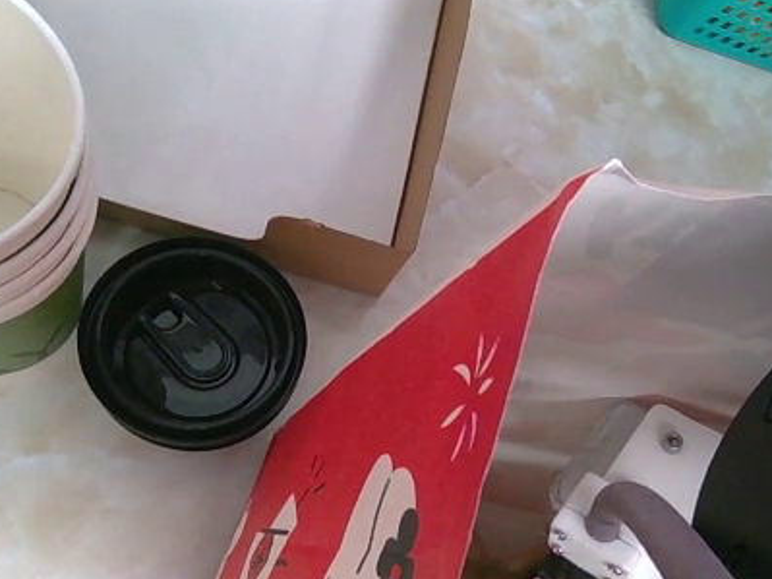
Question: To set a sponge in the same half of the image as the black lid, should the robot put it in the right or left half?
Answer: left

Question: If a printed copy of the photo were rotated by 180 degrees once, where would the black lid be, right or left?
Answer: right

